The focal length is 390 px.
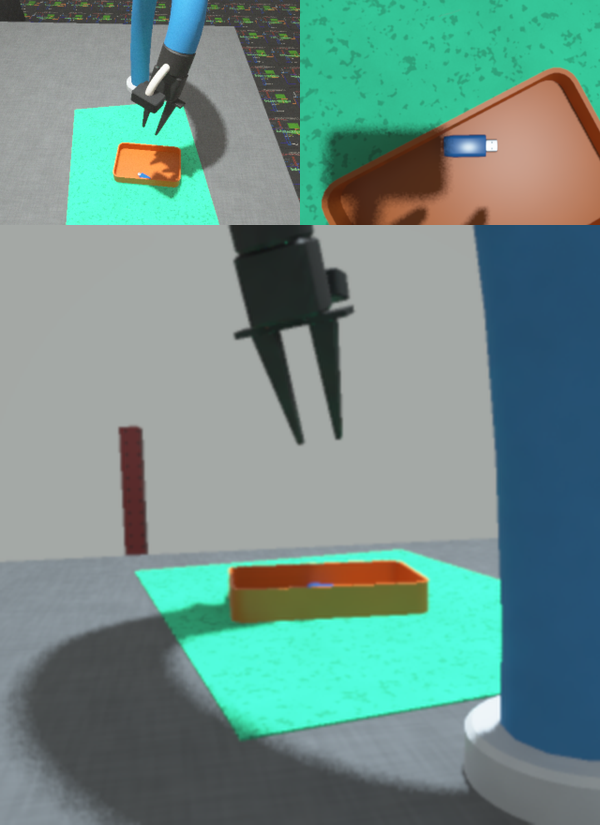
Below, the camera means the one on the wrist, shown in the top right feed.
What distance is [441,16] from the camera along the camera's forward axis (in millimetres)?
265

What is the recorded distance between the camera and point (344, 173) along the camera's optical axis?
255 mm

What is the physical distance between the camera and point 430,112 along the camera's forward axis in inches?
10.14

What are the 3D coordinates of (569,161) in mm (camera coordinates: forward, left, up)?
(247, -78, -32)

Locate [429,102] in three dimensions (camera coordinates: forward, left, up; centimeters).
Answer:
(25.8, 1.2, 0.6)

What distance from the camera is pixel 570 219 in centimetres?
24.3

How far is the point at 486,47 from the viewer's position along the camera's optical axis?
0.261m

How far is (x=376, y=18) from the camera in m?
0.266

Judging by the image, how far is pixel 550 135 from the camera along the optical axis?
25.0 cm

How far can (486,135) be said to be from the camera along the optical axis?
25.1 cm

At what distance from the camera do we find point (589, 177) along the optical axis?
24.5cm
